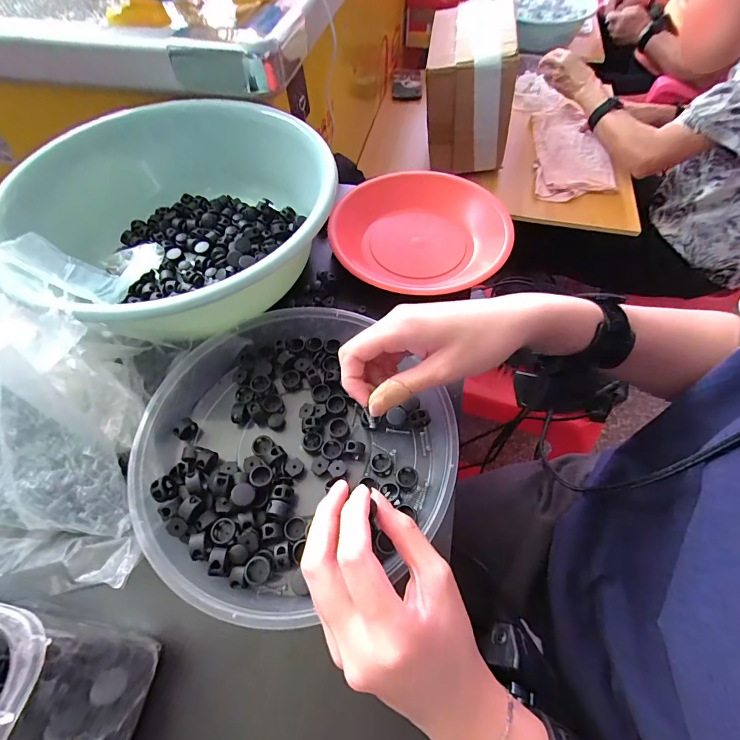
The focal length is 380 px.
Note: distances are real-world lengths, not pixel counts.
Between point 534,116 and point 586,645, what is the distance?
3.774 ft

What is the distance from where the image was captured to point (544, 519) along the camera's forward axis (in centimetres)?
40.4

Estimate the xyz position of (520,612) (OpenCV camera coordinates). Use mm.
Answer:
(152, 245, 383)

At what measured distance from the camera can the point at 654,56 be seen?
1.246m

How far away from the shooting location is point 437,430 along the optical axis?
314mm

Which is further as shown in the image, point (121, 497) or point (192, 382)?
point (192, 382)

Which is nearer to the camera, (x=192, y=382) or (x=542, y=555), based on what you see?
(x=192, y=382)

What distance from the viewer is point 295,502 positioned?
0.297 meters

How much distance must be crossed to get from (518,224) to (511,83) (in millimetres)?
252

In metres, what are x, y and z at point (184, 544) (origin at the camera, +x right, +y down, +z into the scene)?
(-0.130, 0.122, 0.266)

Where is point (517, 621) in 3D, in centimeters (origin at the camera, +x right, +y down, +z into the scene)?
(14.8, 25.1, 37.8)

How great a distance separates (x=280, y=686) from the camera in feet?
0.775

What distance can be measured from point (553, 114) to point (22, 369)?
123.0 centimetres

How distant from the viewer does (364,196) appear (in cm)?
45.6

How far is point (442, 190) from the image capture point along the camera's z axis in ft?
1.488

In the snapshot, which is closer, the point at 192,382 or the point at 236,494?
the point at 236,494

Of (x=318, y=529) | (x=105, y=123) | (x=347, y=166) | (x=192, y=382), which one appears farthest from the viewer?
(x=347, y=166)

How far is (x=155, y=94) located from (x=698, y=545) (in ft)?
2.215

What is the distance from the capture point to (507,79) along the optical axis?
0.704 meters

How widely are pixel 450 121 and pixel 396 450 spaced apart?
28.77 inches

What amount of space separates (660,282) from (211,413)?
108.4 centimetres

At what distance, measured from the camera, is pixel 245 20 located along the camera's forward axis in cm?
54.3

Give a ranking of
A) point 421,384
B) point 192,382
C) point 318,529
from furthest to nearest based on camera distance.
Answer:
point 192,382 → point 421,384 → point 318,529
